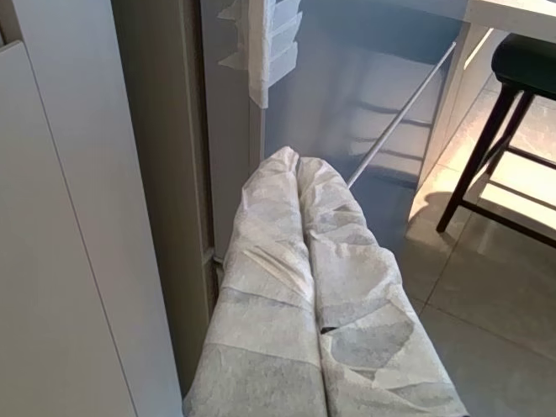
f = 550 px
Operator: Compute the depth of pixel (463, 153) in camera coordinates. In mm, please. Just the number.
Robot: 1886
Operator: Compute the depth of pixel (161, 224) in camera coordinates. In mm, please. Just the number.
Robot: 499
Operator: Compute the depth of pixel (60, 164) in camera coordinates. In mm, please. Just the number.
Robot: 333
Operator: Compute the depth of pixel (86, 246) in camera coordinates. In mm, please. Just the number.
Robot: 387
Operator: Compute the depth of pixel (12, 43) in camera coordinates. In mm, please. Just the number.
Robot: 274
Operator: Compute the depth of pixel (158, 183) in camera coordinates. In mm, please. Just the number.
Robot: 465
